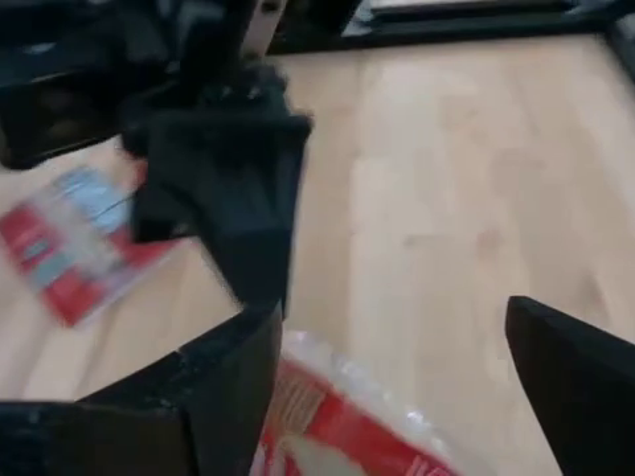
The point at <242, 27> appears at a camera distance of 14 cm.
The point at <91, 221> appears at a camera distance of 39 cm.
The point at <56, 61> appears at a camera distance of 16 cm.
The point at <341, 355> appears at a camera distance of 30 cm.
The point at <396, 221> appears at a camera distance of 36 cm.
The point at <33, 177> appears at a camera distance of 47 cm.
